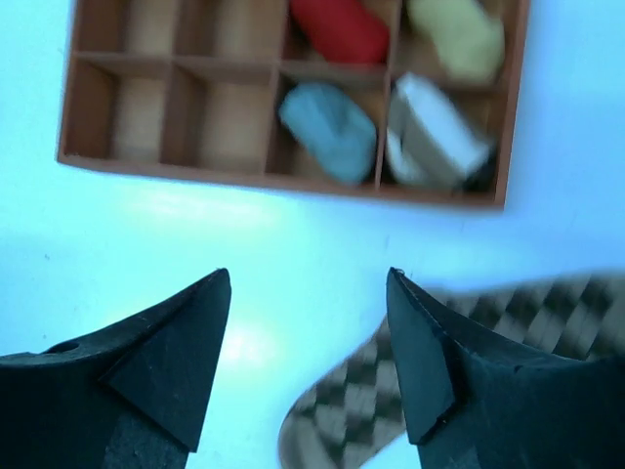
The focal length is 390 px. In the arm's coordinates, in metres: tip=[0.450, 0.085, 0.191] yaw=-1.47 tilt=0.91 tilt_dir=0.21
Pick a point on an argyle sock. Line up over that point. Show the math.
Argyle sock: pixel (348, 415)
Spot straight below the gripper: (343, 260)
Offset right in the image ≈ 0.004 m
Offset up in the image ≈ -0.126 m
Image right, in the arm's axes = (cos(yaw), sin(yaw)) = (cos(-1.47), sin(-1.47)) = (0.101, -0.995)
Image up, in the arm's axes = (-sin(yaw), cos(yaw)) = (0.995, 0.101)
Move = offset right × image right + offset up × image up = 0.004 × (0.101, -0.995) + (-0.126) × (0.995, 0.101) = (-0.125, -0.017) m
Target = tip + move = (0.450, 0.085) + (-0.125, -0.017) = (0.325, 0.068) m
Length of the move = √((-0.125)² + (-0.017)²) = 0.126 m
Lined up before moving (within 0.02 m)? 0.126 ≥ 0.02, so no
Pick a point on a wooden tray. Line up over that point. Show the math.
Wooden tray: pixel (179, 83)
Spot straight below the gripper: (343, 260)
Offset right in the image ≈ -0.128 m
Offset up in the image ≈ 0.143 m
Image right, in the arm's axes = (cos(yaw), sin(yaw)) = (cos(-1.47), sin(-1.47)) = (0.101, -0.995)
Image up, in the arm's axes = (-sin(yaw), cos(yaw)) = (0.995, 0.101)
Move = offset right × image right + offset up × image up = -0.128 × (0.101, -0.995) + 0.143 × (0.995, 0.101) = (0.129, 0.142) m
Target = tip + move = (0.450, 0.085) + (0.129, 0.142) = (0.579, 0.227) m
Length of the move = √(0.129² + 0.142²) = 0.192 m
Lined up before moving (within 0.02 m)? 0.192 ≥ 0.02, so no
